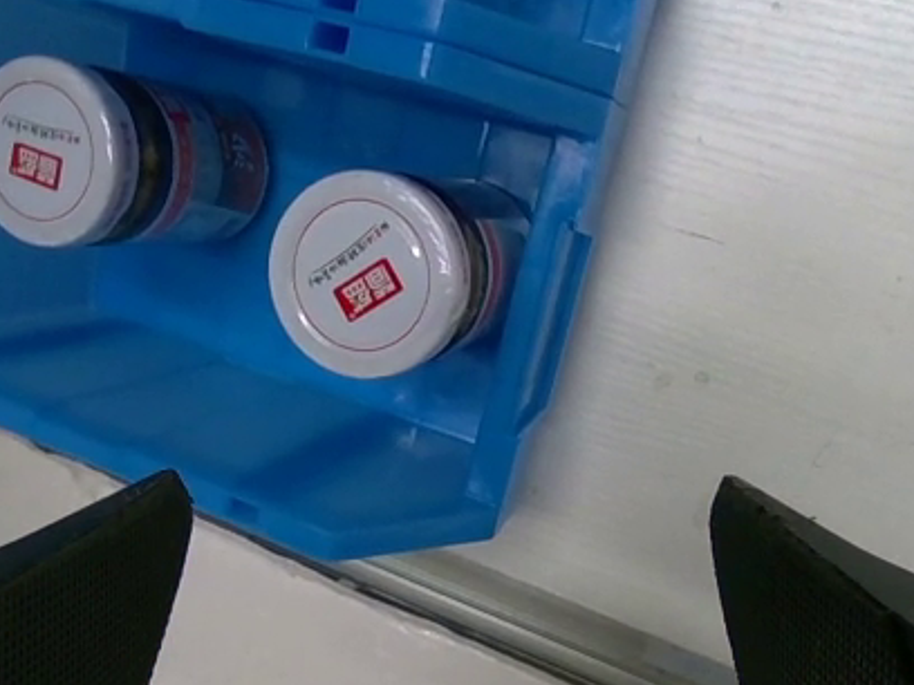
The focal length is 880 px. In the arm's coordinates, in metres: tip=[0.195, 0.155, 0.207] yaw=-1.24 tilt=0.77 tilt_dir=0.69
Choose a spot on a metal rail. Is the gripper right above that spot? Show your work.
Metal rail: at (664, 683)
Going straight down, the gripper lands at: (640, 351)
Error right in the picture ≈ 0.014 m
Error up in the picture ≈ -0.137 m
Picture right, in the arm's axes = (cos(yaw), sin(yaw)) = (cos(-1.24), sin(-1.24)) = (0.325, -0.946)
Picture up, in the arm's axes = (-sin(yaw), cos(yaw)) = (0.946, 0.325)
Move = error right × picture right + error up × picture up = 0.014 × (0.325, -0.946) + (-0.137) × (0.946, 0.325) = (-0.125, -0.058) m
Target = tip + move = (0.195, 0.155) + (-0.125, -0.058) = (0.070, 0.097) m
Length of the move = √((-0.125)² + (-0.058)²) = 0.138 m
Lined up (within 0.02 m)? 0.138 ≥ 0.02, so no
